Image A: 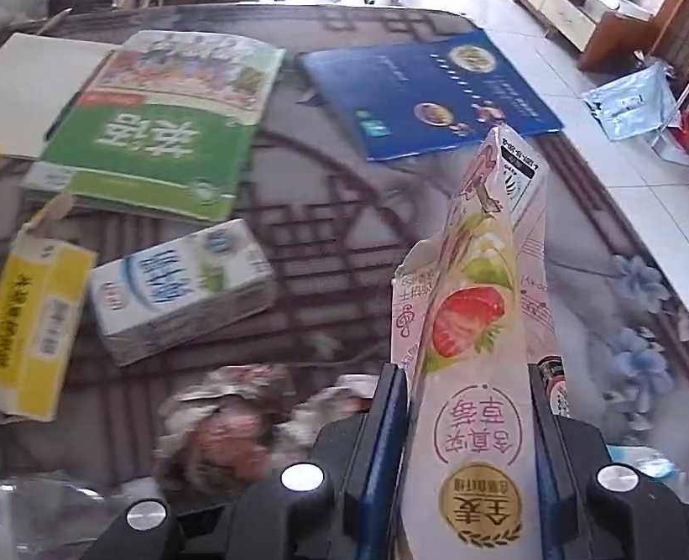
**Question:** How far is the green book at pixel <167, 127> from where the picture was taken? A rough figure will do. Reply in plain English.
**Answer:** The green book at pixel <167, 127> lies at roughly 42 cm from the camera.

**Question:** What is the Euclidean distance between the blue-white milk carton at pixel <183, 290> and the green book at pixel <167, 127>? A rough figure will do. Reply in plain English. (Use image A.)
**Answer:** The actual distance between the blue-white milk carton at pixel <183, 290> and the green book at pixel <167, 127> is close to 19 cm.

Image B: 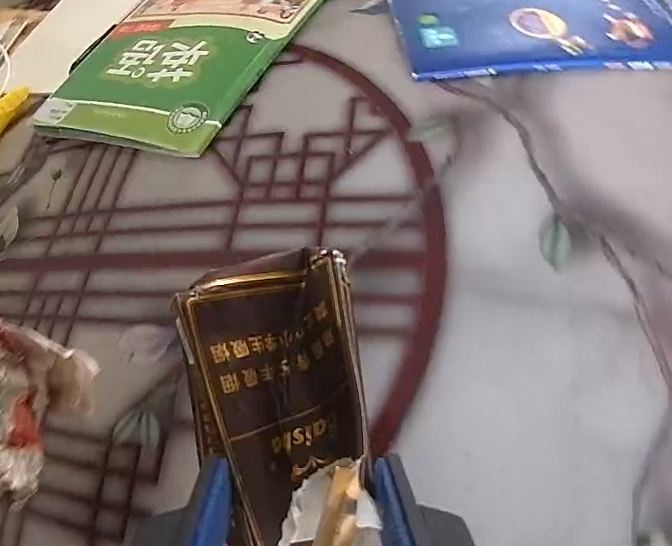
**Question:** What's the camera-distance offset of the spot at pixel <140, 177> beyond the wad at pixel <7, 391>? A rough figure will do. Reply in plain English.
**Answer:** From the camera, the spot at pixel <140, 177> is more distant than the wad at pixel <7, 391> by 16 cm.

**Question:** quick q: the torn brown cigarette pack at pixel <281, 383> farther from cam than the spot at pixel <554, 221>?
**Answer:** no

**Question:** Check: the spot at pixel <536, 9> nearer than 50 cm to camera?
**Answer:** yes

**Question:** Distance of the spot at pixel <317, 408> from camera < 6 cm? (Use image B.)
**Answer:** no

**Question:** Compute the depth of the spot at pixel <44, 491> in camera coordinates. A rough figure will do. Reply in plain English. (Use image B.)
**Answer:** The z-distance from the camera to the spot at pixel <44, 491> is 22 cm.

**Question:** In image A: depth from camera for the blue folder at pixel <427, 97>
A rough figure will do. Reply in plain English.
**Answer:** The blue folder at pixel <427, 97> lies at roughly 51 cm from the camera.

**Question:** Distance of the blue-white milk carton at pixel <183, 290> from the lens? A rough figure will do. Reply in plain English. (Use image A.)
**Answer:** The blue-white milk carton at pixel <183, 290> appears at a camera distance of 30 cm.

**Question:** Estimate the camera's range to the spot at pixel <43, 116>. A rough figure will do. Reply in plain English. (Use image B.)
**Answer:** The distance from the camera to the spot at pixel <43, 116> is 37 cm.

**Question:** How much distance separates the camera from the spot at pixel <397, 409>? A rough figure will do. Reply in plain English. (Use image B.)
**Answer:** The z-distance from the camera to the spot at pixel <397, 409> is 22 cm.

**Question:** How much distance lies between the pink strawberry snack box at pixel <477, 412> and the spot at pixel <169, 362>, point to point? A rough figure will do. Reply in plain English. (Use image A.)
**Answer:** Straight-line distance, the pink strawberry snack box at pixel <477, 412> to the spot at pixel <169, 362>: 26 cm.

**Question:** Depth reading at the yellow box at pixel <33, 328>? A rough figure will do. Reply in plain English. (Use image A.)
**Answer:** Judging by eye, the yellow box at pixel <33, 328> is 28 cm from the camera.

